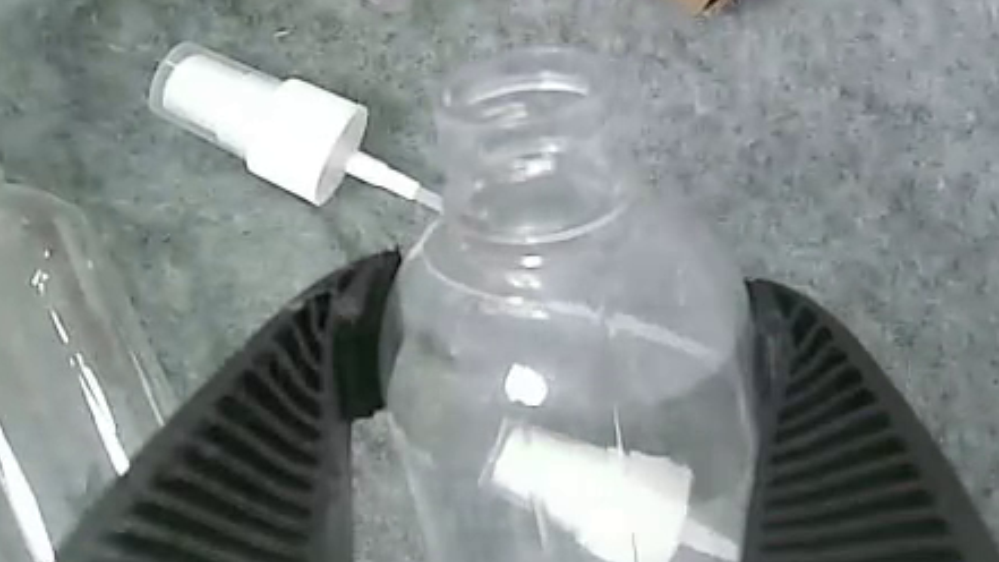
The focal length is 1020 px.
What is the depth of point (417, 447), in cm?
12.9
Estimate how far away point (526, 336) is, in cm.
12.5
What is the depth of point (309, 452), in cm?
10.1
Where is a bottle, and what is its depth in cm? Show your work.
Location: (567, 347)
Endpoints: (383, 363), (746, 363)
Apparent span = 746 - 383 = 363 px
Real span ~ 4.5 cm
Distance from the camera = focal length * real span / apparent span = 1020 * 4.5 / 363 = 12.6 cm
